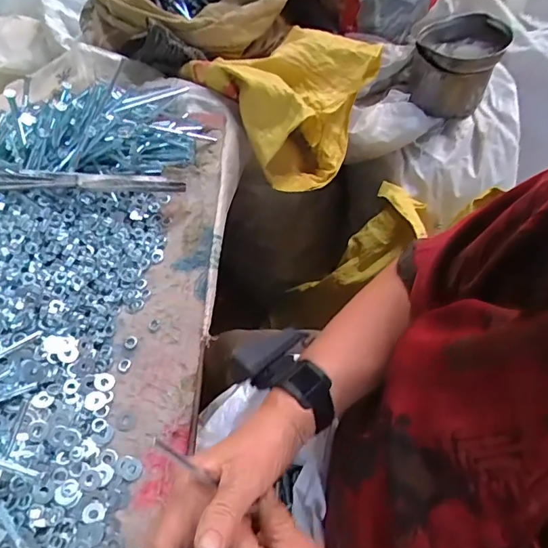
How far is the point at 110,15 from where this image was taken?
733mm

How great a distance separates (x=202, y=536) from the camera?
285 millimetres

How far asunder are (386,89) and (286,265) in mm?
413

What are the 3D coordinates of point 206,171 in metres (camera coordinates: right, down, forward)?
(-0.085, -0.130, 0.598)

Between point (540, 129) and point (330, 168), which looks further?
point (540, 129)

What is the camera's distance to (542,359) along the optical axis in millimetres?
243

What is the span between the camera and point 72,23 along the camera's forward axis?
89.7 cm

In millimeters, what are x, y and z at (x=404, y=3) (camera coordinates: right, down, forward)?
(241, -499, 876)

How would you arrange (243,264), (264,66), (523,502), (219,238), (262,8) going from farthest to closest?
1. (243,264)
2. (262,8)
3. (264,66)
4. (219,238)
5. (523,502)

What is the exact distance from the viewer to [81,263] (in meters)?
0.511

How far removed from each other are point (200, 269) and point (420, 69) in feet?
1.796

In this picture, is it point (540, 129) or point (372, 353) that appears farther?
point (540, 129)

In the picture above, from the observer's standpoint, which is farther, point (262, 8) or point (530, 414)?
point (262, 8)

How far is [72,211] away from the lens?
53.1cm

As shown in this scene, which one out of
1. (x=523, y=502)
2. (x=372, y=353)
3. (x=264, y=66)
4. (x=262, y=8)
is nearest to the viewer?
(x=523, y=502)

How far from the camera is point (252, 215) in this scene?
910mm

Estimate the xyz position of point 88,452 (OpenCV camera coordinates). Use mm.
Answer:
(-171, 165, 430)

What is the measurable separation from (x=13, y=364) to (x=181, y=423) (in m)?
0.170

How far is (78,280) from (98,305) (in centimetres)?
3.4

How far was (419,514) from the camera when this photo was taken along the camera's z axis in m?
0.298

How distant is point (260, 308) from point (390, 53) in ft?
1.930

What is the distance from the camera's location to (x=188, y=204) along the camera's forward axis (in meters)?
0.578

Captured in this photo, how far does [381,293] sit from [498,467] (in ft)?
0.633
